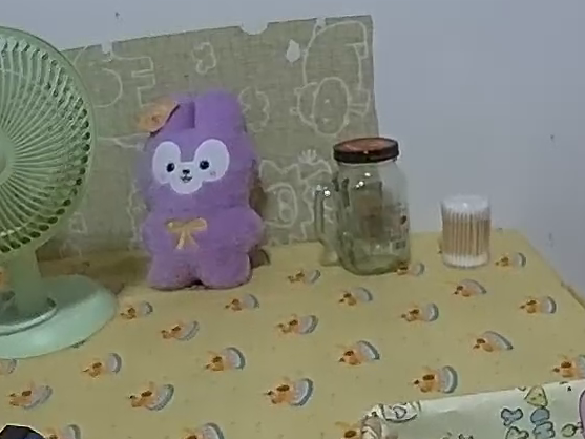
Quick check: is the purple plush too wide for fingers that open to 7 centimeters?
yes
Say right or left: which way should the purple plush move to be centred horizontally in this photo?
right
